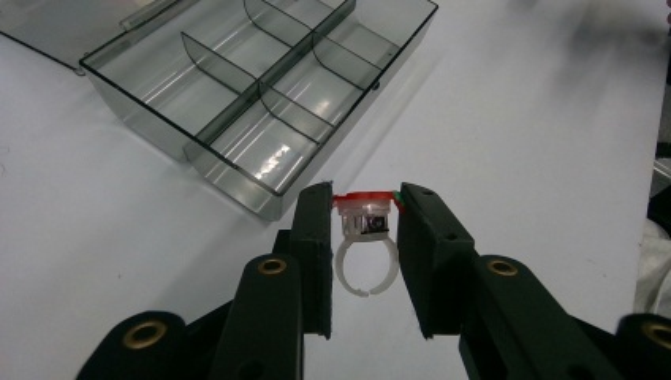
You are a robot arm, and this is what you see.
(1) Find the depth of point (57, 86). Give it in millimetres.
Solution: 208mm
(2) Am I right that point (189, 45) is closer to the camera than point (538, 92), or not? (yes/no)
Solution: yes
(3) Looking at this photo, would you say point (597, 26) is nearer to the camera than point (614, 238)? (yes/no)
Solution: no
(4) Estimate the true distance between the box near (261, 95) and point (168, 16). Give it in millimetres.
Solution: 68mm
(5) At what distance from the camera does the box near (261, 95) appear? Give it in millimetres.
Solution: 212mm
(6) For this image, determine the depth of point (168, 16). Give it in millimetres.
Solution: 198mm
